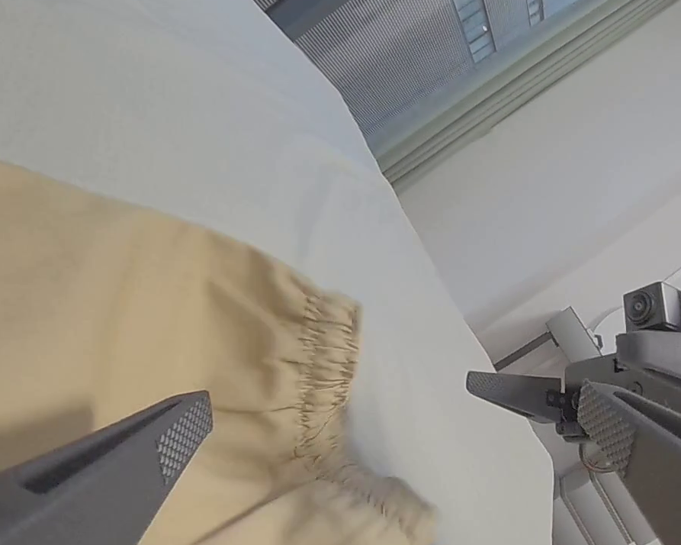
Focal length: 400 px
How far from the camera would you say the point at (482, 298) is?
186.5 centimeters
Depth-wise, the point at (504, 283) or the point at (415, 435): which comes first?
The point at (415, 435)
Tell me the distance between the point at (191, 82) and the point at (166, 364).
31.4 centimeters
